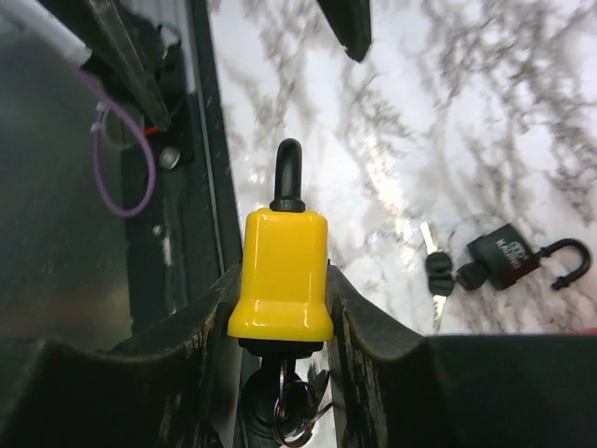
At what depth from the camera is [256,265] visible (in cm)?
9.5

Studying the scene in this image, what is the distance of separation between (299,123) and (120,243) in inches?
11.30

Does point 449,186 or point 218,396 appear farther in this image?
point 449,186

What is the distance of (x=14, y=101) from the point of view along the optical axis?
1.949 ft

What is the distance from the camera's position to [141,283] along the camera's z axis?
0.468 metres

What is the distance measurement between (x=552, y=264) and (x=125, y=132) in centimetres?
57.1

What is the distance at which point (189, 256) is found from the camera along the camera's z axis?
466 millimetres

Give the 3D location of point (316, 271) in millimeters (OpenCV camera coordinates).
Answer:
(4, 12, 97)

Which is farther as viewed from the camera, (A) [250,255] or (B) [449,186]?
(B) [449,186]

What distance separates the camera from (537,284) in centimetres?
37.7

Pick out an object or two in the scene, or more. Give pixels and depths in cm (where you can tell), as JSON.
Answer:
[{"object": "ring", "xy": [297, 411]}, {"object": "yellow padlock", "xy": [282, 275], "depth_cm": 9.5}]

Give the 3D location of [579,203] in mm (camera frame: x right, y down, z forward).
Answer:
(299, -25, 388)

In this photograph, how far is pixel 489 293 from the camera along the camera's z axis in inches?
15.16

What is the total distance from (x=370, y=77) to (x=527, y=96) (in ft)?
0.613

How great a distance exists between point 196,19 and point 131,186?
0.918 ft

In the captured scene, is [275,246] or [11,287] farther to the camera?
[11,287]

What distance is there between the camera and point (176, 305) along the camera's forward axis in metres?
0.451

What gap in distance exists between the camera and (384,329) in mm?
82
